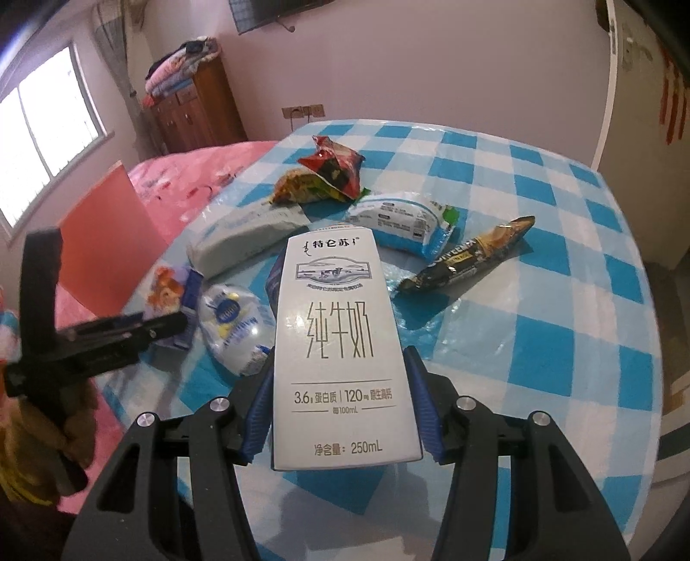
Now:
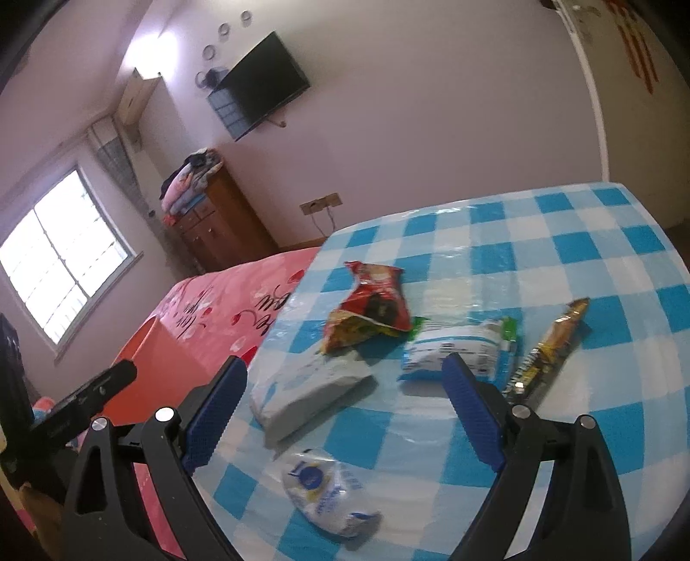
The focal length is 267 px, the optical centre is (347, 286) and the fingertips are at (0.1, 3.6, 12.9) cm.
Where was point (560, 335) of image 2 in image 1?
[499, 237]
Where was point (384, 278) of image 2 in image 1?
[345, 155]
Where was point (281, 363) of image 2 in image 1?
[226, 213]
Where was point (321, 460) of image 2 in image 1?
[242, 295]
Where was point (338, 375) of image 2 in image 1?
[278, 220]
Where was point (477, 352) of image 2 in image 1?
[415, 215]
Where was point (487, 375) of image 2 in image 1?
[421, 241]
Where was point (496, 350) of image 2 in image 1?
[434, 221]
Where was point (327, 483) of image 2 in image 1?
[242, 317]
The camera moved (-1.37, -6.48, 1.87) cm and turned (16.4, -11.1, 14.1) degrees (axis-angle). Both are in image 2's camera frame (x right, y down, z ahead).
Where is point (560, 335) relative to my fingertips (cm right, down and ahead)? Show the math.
Match in image 1: (499, 237)
Lens distortion: too large to triangulate
Depth ≈ 16.6 cm
Right of the camera ≈ 17.7 cm
Down from the camera ≈ 4.1 cm
Offset = (right, down, depth) − fingertips = (17.7, 4.1, 16.6) − (0.1, 3.6, 12.9) = (17.6, 0.5, 3.7) cm
Is that point where the fingertips would close? no
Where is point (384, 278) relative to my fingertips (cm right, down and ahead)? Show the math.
Match in image 1: (345, 155)
Lens distortion: too large to triangulate
Depth ≈ 31.2 cm
Right of the camera = (x − centre x) × depth / focal length = (384 − 347) × 31.2 / 267 = 4.3 cm
Down from the camera = (y − centre y) × depth / focal length = (278 − 286) × 31.2 / 267 = -0.9 cm
Offset = (right, down, depth) − fingertips = (4.3, -0.9, 31.2) − (0.1, 3.6, 12.9) = (4.2, -4.5, 18.3) cm
Is that point where the fingertips would close? no
